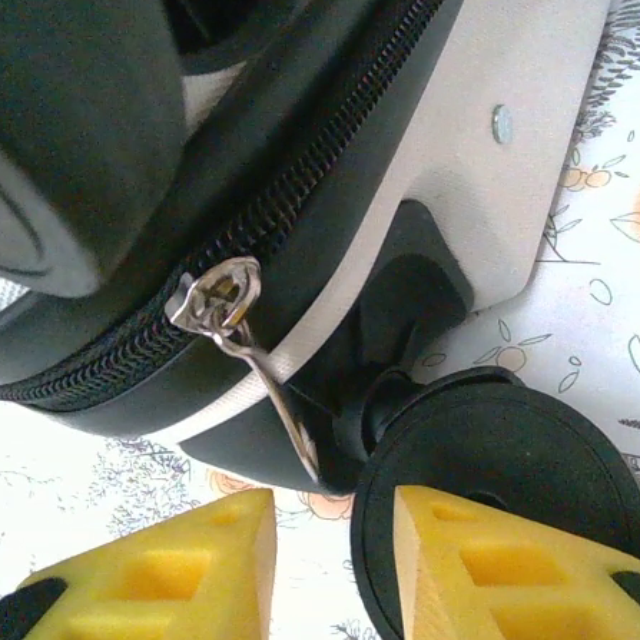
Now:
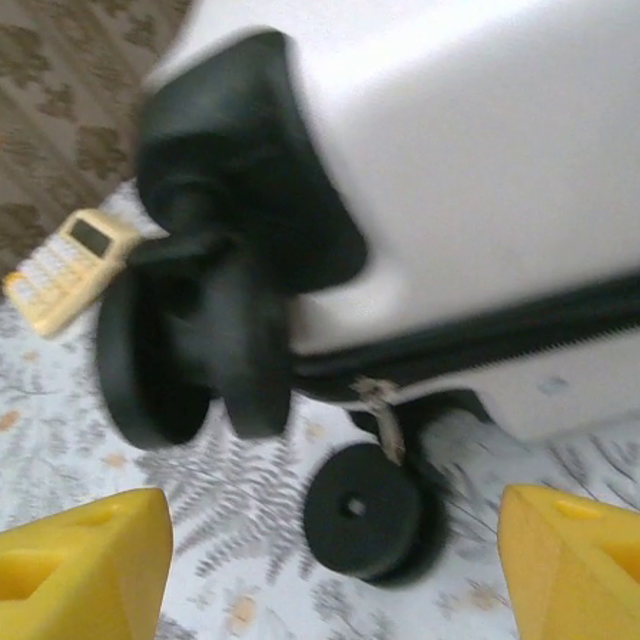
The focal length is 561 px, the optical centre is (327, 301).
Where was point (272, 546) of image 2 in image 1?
out of view
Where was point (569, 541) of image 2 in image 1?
on the gripper
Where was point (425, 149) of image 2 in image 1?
out of view
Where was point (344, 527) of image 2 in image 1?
out of view
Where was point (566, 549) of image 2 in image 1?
on the gripper
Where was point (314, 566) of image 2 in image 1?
out of view
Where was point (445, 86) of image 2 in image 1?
out of view
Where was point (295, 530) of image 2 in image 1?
out of view
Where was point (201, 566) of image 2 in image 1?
out of view
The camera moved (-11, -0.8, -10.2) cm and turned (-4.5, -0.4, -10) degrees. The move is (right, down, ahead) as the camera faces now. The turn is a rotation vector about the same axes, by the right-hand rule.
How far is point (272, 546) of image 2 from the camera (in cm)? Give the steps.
Match in image 1: out of view, so can't triangulate
Depth ≈ 29.5 cm
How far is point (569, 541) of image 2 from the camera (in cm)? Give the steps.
Match in image 1: it moves with the camera, so can't triangulate
Depth ≈ 7.0 cm
